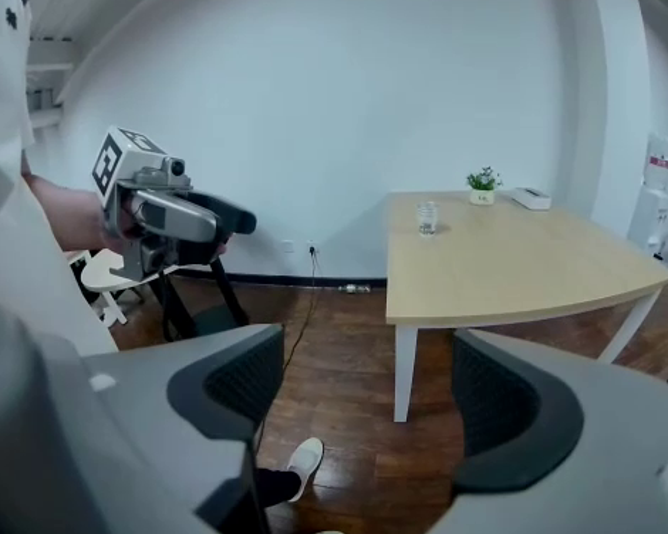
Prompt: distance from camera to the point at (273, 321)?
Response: From the lens, the point at (273, 321) is about 150.1 centimetres away.

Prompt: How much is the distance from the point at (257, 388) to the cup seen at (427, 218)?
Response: The point at (257, 388) and the cup seen at (427, 218) are 68.2 centimetres apart.

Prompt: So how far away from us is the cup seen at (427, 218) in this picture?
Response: As far as I can tell, the cup seen at (427, 218) is 63.9 centimetres from the camera.

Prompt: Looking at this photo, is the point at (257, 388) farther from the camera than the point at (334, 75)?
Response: nope

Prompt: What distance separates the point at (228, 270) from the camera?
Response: The point at (228, 270) lies at roughly 190.7 centimetres from the camera.

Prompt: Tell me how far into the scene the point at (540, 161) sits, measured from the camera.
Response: The point at (540, 161) appears at a camera distance of 84.1 centimetres.

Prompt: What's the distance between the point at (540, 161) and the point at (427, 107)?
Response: The 3D distance between the point at (540, 161) and the point at (427, 107) comes to 80.5 centimetres.

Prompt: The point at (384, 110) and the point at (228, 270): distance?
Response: Straight-line distance, the point at (384, 110) to the point at (228, 270): 179.9 centimetres.

